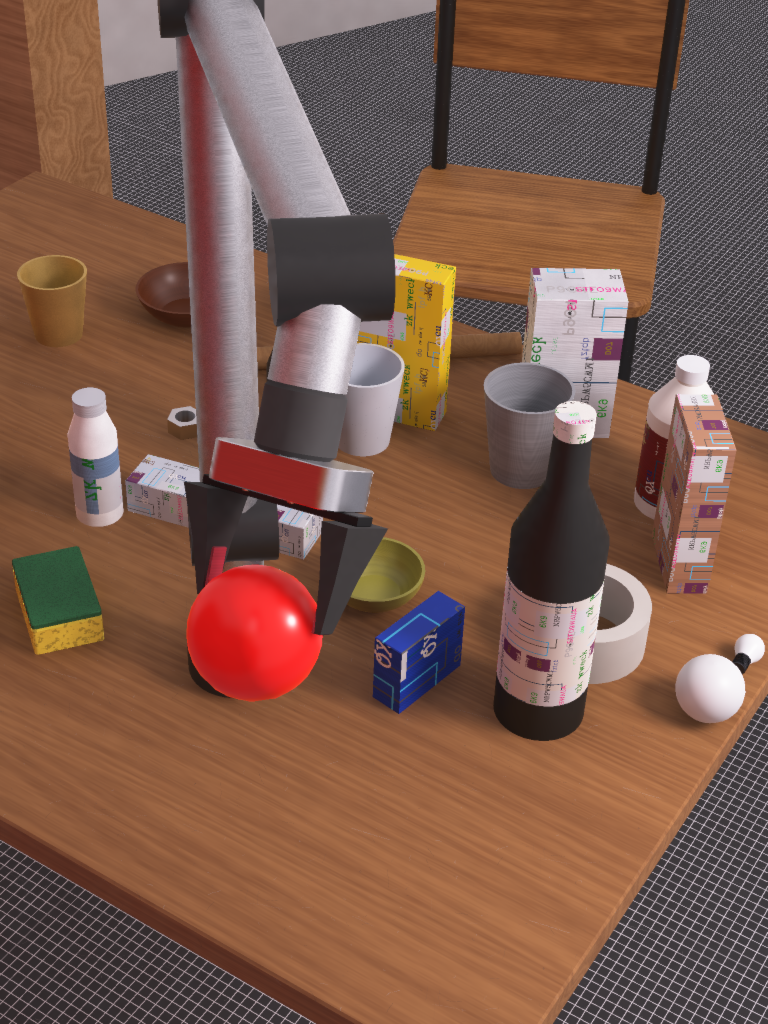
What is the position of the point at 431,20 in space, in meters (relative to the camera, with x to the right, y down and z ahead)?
(0.136, -1.408, 4.699)

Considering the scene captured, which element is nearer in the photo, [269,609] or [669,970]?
[269,609]

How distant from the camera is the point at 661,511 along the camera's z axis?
4.972ft

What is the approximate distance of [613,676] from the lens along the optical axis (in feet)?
4.590

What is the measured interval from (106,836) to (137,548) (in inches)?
13.55

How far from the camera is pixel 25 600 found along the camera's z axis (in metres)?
1.406

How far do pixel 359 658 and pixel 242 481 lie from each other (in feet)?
1.546

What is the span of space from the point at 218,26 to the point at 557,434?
14.65 inches

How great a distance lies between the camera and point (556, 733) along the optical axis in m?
1.342

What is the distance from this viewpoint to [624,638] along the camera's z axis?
137.4cm

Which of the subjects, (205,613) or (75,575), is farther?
(75,575)

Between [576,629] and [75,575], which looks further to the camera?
[75,575]

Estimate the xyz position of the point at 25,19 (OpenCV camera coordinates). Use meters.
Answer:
(-0.511, -0.703, 2.340)

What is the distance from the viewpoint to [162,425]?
167.6cm

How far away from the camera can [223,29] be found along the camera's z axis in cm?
104.2

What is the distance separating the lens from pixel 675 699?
1387 millimetres

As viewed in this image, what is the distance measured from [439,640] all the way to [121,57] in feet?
10.687
